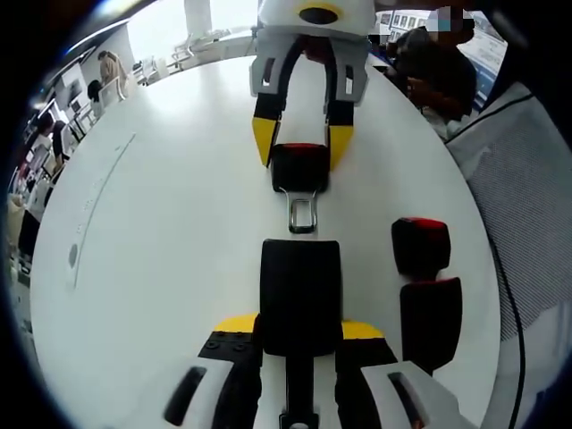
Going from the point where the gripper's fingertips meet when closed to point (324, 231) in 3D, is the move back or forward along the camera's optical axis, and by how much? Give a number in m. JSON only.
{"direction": "forward", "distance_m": 0.032}

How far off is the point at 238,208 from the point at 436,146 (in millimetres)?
305

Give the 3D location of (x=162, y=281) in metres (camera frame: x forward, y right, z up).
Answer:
(0.123, -0.108, -0.043)

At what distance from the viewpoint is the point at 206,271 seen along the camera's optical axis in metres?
0.130

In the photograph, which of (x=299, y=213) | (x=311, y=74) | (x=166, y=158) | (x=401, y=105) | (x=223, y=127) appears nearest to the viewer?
(x=299, y=213)

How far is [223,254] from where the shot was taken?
0.136 meters

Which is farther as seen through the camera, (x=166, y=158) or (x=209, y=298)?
(x=166, y=158)

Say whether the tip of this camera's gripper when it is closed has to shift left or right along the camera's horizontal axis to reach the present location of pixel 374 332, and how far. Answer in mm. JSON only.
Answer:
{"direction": "right", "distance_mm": 35}

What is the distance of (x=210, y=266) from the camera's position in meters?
0.132

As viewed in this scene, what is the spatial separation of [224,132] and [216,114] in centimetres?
5.7

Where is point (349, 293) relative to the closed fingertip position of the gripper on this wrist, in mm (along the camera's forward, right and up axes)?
(12, 36, 11)

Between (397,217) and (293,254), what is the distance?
0.352 feet

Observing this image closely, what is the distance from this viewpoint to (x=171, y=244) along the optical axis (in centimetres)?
13.7

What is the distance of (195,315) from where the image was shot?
4.50 inches

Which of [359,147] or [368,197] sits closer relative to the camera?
[368,197]

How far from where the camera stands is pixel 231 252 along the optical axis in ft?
0.451

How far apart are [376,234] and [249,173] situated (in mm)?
127

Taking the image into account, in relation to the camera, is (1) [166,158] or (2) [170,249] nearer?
(2) [170,249]

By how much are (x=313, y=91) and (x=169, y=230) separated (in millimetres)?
297

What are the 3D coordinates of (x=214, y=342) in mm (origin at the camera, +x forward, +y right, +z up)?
(75, -40, -56)

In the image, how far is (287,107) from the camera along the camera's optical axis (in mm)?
227

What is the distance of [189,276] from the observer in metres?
0.127

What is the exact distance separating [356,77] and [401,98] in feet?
0.961

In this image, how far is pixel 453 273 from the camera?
13.5cm

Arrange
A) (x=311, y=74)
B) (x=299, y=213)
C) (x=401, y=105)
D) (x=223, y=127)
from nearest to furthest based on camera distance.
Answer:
1. (x=299, y=213)
2. (x=223, y=127)
3. (x=401, y=105)
4. (x=311, y=74)

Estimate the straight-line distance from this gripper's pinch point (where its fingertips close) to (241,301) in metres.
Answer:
0.042

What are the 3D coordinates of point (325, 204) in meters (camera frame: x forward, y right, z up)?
(0.159, 0.026, 0.021)
